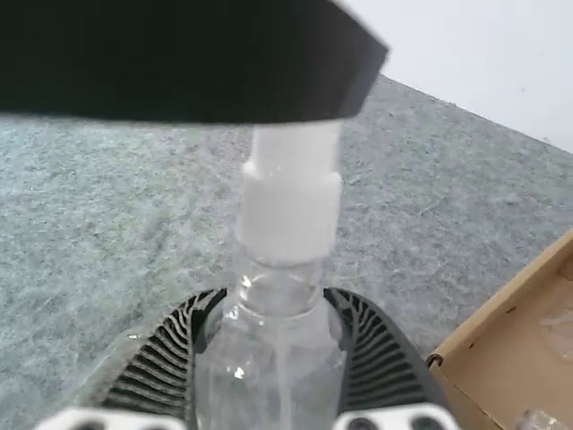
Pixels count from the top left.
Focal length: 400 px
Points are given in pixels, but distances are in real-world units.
- d(the point at (503,138), the point at (164,324)): 39.0 cm
- lens-to-point at (502,41) distance: 37.9 cm
- closest to lens, the point at (422,308) or the point at (164,324): the point at (164,324)
- range the point at (502,41) to the point at (422,308): 28.2 cm
- the point at (490,171)/the point at (500,392) farther from lens: the point at (490,171)
